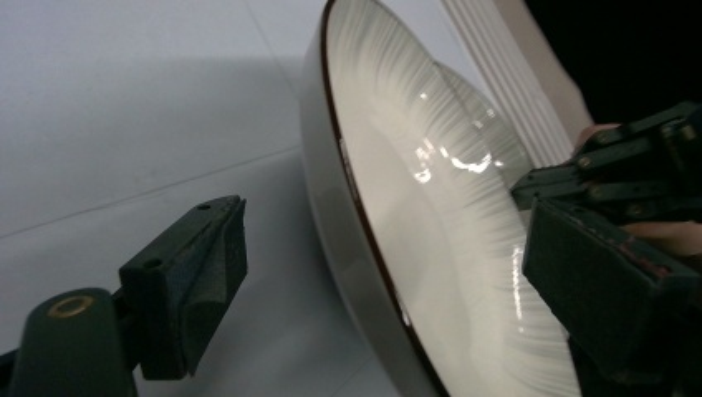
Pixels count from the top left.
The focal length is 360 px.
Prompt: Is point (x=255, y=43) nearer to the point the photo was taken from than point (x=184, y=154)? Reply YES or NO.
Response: NO

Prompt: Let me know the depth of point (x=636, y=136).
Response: 8.5 in

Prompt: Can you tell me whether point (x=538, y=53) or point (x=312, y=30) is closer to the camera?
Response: Point (x=312, y=30)

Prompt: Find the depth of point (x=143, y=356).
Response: 2.6 in

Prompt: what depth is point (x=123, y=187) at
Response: 4.9 in

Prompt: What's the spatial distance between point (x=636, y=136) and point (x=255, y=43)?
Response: 9.0 in

